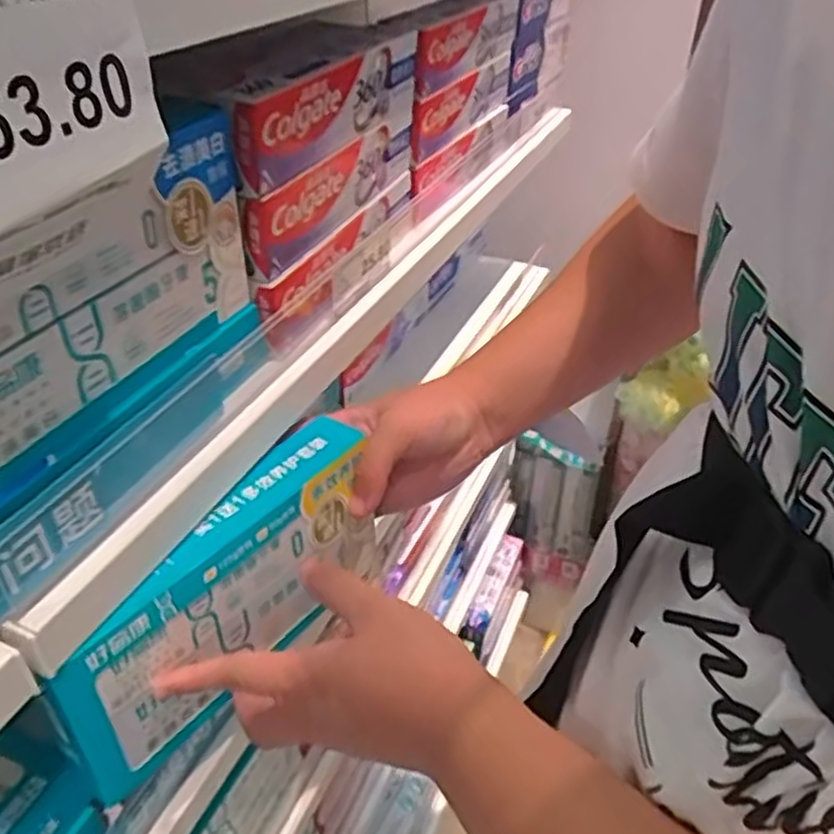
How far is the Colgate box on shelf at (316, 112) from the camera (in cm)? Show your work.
Endpoints: (232, 138), (417, 36)
True size ~ 13.8 cm
Size in pixels = sqrt((417 - 232)**2 + (138 - 36)**2) = 211 px
Focal length ~ 750 px
Distance = focal length * true size / size in pixels = 750 * 13.8 / 211 = 49.1 cm
